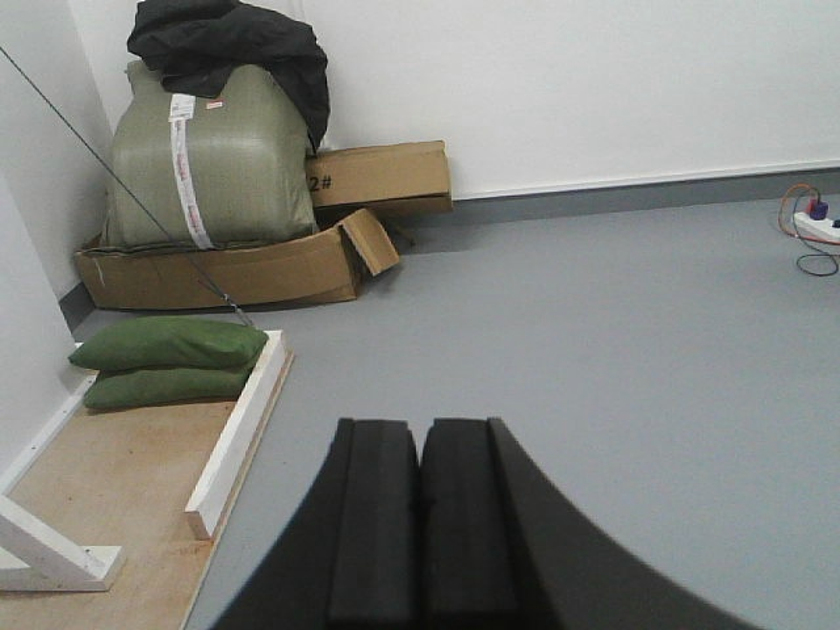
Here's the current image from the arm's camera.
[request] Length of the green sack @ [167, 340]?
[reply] Around 0.5 meters long.
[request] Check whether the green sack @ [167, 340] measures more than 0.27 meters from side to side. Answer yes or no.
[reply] no
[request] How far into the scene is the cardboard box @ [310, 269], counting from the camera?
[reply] About 2.0 meters from the camera.
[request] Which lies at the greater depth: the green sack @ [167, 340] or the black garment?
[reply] I think the black garment.
